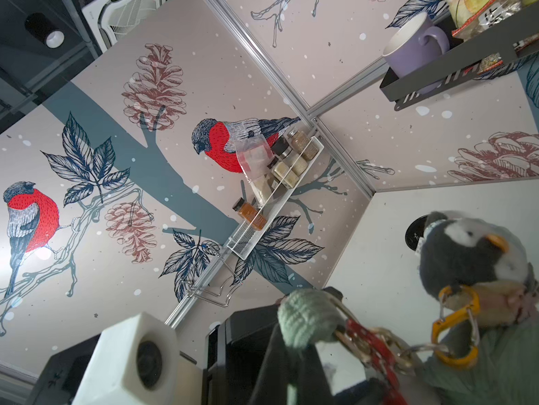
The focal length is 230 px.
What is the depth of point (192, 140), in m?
0.72
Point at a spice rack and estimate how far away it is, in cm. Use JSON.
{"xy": [453, 69], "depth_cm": 37.8}
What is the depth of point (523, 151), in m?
0.57
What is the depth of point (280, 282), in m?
0.86
